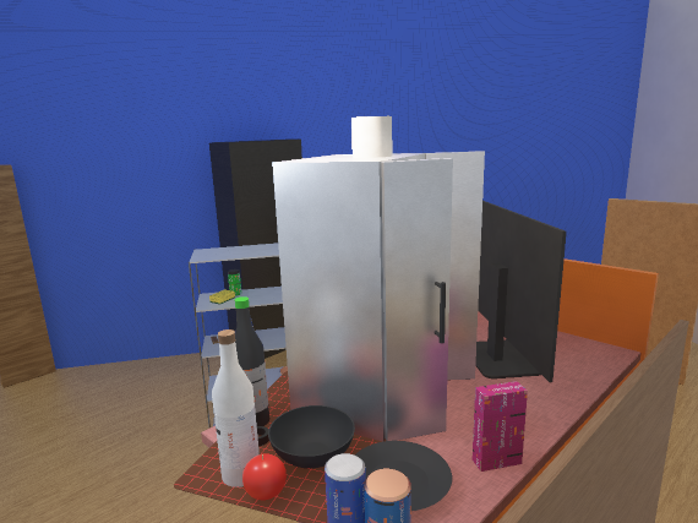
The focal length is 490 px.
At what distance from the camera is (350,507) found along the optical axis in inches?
30.34

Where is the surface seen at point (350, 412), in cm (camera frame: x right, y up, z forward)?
(0.4, -32.9, 106.0)

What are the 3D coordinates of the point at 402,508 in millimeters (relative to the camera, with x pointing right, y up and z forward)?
(81, -378, 740)

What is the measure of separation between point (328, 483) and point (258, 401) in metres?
0.361

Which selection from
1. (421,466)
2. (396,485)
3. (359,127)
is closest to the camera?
(396,485)

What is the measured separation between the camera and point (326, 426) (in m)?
1.061

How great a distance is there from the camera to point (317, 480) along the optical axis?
0.929 m

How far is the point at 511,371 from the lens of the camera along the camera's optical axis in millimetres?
1309

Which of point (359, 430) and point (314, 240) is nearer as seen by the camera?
point (314, 240)

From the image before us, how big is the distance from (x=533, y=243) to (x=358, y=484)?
0.696m

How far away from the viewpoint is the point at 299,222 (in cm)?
99.8

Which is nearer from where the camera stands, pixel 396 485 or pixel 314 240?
pixel 396 485

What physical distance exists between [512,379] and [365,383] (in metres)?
0.481

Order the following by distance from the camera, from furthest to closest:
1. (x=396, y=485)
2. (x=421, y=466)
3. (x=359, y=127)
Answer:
(x=359, y=127), (x=421, y=466), (x=396, y=485)

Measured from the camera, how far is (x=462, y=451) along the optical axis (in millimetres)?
1006

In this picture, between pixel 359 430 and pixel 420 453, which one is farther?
pixel 359 430

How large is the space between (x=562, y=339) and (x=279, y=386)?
2.894 feet

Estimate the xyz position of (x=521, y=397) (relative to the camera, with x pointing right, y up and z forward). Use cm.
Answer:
(32.4, -25.7, 92.0)

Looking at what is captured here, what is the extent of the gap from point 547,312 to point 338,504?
631 millimetres

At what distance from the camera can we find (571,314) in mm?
1543

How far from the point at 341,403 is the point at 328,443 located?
88 millimetres

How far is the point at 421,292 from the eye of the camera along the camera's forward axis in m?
0.969

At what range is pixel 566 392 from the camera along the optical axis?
1.218 m
